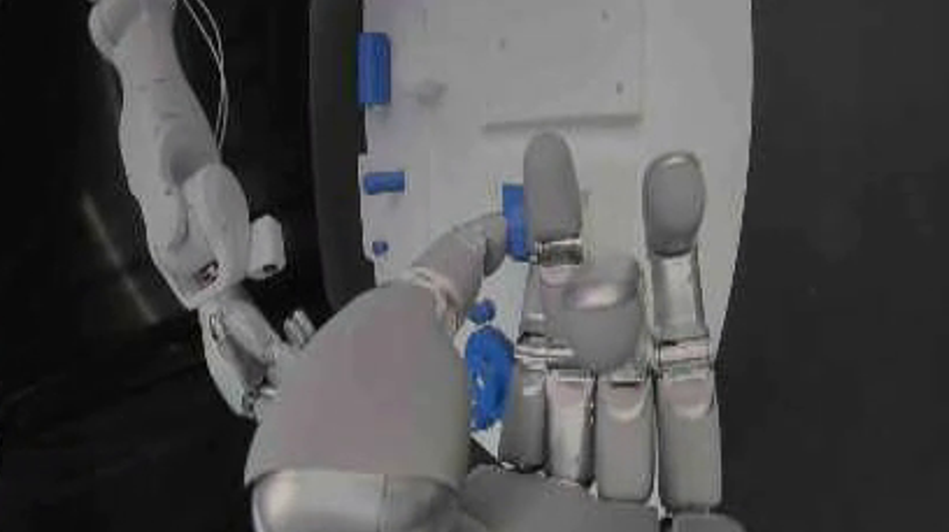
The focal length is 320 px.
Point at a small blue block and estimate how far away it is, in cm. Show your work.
Position in the image: (375, 56)
Edges: (374, 33), (374, 108)
Apparent size = 108 − 33 = 75 px
Actual size ≈ 6.5 cm
Depth = focal length × actual size / apparent size = 320 × 6.5 / 75 = 27.7 cm
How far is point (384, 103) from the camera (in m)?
0.312
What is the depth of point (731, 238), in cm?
12.1
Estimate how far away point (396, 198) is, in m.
0.337
